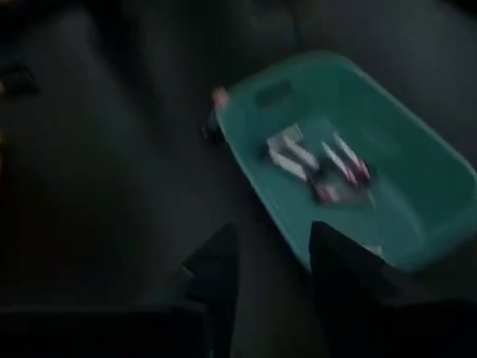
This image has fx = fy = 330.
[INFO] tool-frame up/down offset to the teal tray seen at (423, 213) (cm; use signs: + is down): 3.9
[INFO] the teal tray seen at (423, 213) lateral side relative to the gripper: right
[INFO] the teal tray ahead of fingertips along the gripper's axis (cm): 9.6
